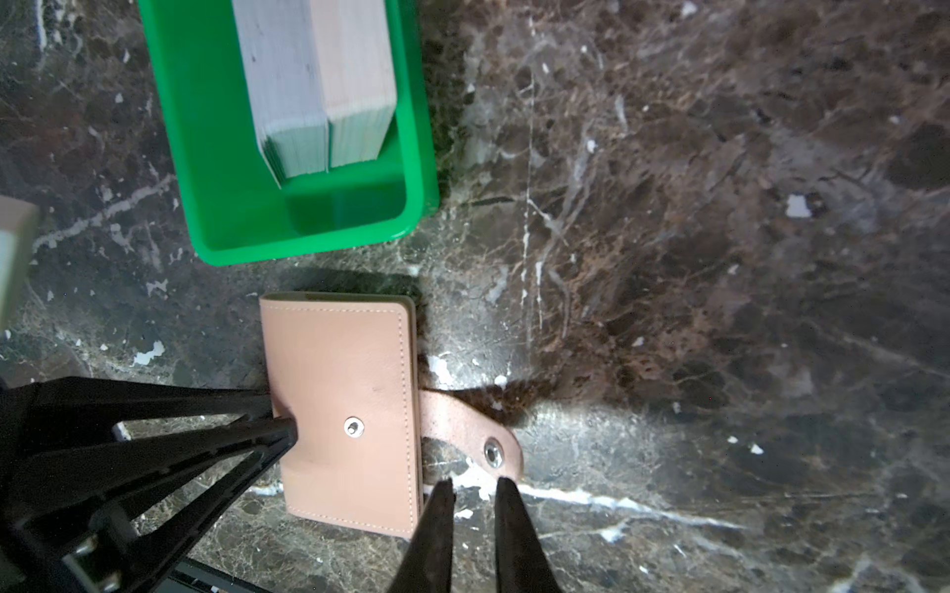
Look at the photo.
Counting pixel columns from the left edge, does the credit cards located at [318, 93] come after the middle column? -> no
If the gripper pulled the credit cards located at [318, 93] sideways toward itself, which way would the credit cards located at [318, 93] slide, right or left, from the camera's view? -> right
